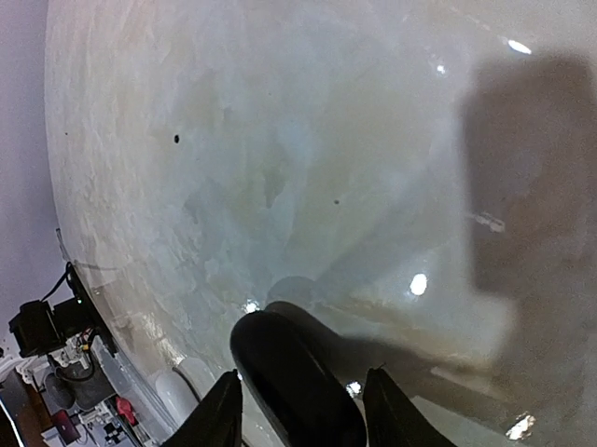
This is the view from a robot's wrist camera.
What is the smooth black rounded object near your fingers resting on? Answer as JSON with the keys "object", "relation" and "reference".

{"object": "black rounded object", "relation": "on", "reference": "glossy pale marbled surface"}

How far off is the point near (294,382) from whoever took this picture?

91 mm.

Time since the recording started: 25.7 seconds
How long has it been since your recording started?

It has been 25.7 seconds since the recording started.

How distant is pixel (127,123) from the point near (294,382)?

171 mm.

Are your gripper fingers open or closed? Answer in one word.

Open

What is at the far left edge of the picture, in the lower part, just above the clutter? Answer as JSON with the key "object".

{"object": "black boxy item with a black cable"}

